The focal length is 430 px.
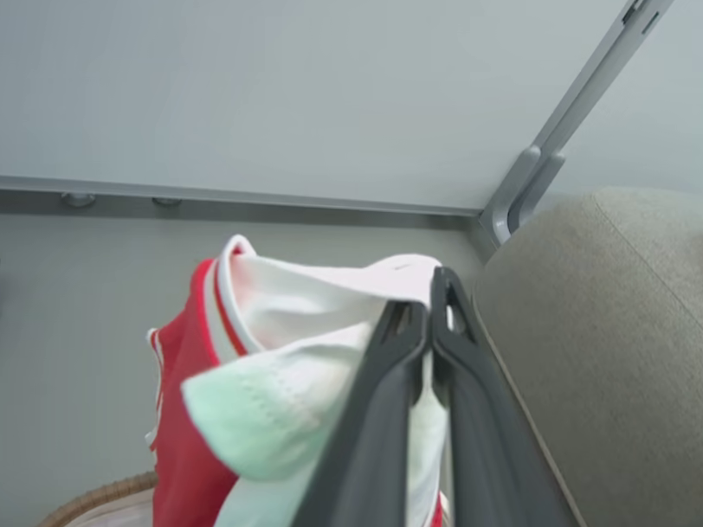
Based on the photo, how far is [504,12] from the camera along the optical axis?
504mm

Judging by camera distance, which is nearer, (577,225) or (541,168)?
(577,225)

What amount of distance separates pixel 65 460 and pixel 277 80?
0.449 meters

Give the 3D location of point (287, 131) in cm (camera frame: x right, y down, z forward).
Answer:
(-8.1, -17.2, 56.6)

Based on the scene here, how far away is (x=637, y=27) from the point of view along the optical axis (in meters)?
0.567

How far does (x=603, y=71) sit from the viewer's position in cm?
61.8

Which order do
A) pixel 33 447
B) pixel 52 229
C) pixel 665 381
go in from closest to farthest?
pixel 665 381 < pixel 33 447 < pixel 52 229

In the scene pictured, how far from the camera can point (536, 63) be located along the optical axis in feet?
1.881

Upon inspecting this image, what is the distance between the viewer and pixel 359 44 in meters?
0.497

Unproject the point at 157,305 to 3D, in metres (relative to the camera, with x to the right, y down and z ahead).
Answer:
(-0.237, 0.052, 0.560)

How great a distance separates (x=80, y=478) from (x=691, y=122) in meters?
1.112

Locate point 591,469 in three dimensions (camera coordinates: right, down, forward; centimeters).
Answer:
(24.0, 20.8, 39.0)

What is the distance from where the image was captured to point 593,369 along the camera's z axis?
0.392 m

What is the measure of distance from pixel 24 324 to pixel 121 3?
349 millimetres

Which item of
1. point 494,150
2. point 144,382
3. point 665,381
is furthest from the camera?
point 494,150

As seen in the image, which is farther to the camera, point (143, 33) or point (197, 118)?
point (197, 118)

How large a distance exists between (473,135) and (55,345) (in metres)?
0.609

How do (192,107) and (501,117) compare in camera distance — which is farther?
(501,117)

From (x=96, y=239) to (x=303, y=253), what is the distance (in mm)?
274

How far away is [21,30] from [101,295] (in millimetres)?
286

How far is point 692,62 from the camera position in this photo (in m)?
0.634

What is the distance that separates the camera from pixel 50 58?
437 mm

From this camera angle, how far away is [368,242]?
0.757 meters
